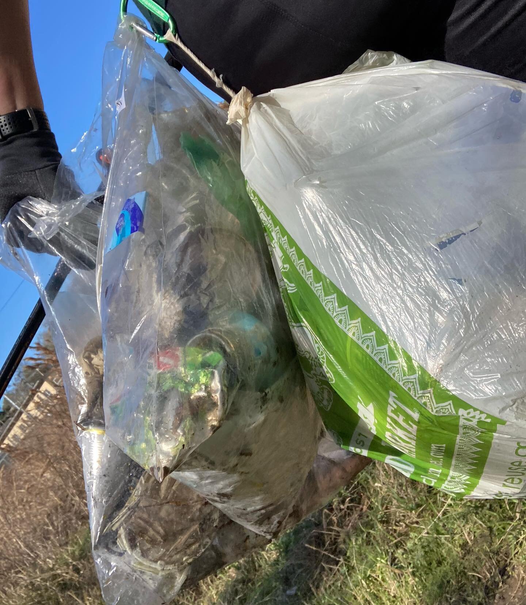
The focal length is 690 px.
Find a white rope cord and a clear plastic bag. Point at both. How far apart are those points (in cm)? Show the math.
White rope cord: pixel (199, 63), depth ~ 57.3 cm
Clear plastic bag: pixel (195, 305), depth ~ 49.4 cm
Gap in the image plane ~ 20.0 cm
Depth gap = 57.3 - 49.4 = 7.9 cm
Straight-line distance = sqrt(gap in the image plane**2 + depth gap**2) = sqrt(20.0**2 + 7.9**2) = 21.5 cm
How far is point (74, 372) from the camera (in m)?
0.612
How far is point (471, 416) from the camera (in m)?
0.438
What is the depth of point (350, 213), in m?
0.466
